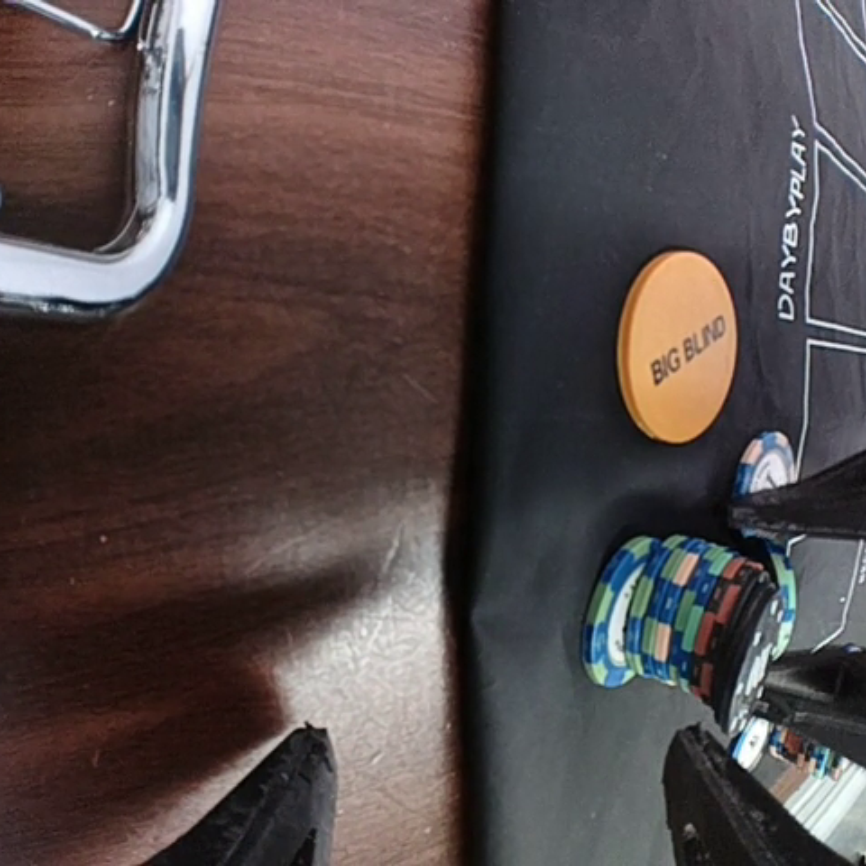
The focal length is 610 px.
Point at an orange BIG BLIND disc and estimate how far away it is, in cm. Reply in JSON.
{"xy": [677, 329], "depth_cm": 14.1}
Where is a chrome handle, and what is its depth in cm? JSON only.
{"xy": [11, 262], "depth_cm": 4.9}
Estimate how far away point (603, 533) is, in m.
0.14
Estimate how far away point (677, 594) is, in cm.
13.5
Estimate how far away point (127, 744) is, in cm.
8.2
